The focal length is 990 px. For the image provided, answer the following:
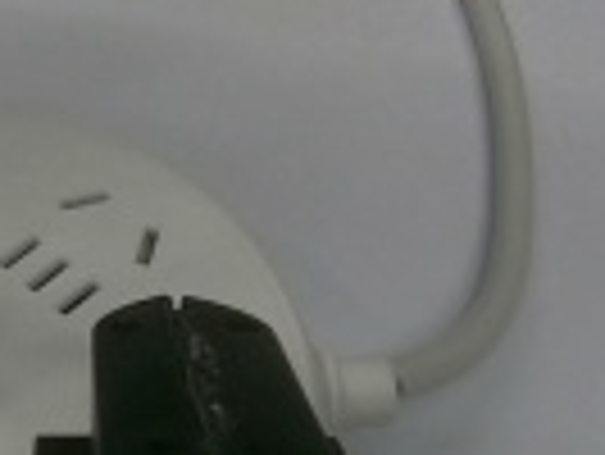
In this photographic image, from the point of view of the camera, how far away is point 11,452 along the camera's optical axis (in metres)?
0.126

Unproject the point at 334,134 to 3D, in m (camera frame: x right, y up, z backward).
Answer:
(0.006, 0.020, -0.221)

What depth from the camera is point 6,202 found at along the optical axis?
0.508ft

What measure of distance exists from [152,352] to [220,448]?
1.8 cm

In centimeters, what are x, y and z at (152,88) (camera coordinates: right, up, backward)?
(-3.4, 3.1, -22.2)

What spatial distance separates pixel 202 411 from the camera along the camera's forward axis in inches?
3.32

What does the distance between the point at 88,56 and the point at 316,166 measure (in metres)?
0.059

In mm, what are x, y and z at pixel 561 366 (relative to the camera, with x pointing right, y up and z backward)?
(45, -25, -189)

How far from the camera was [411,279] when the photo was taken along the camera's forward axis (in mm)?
197

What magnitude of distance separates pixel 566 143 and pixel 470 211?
3.1 centimetres

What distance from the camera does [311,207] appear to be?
0.206 metres

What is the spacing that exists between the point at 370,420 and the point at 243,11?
0.125 metres

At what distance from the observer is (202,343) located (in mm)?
99

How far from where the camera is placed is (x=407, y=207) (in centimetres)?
21.0

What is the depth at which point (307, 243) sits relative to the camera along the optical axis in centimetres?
20.0

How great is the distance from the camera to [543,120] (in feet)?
0.763

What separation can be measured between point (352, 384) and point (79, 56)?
0.373ft

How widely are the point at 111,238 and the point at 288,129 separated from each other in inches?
2.95
